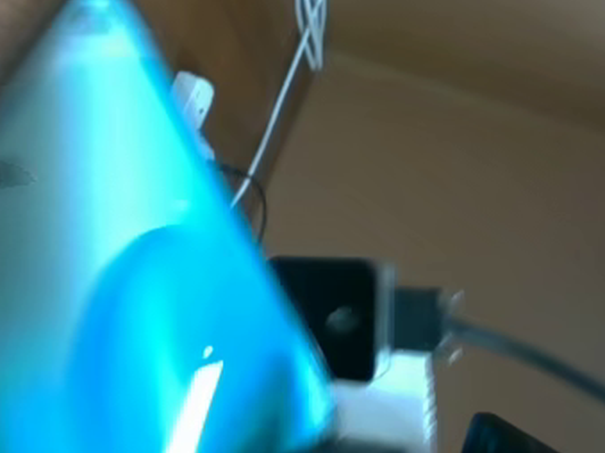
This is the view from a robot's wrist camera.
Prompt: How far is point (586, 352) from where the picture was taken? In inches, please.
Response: 34.5 in.

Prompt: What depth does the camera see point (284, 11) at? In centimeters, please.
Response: 75.7 cm.

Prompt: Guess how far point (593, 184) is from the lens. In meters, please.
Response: 0.887 m.

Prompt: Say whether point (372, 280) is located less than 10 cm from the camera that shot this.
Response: Nope.

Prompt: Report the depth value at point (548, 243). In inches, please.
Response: 35.2 in.

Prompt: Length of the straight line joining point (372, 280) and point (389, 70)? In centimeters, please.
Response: 80.2 cm.

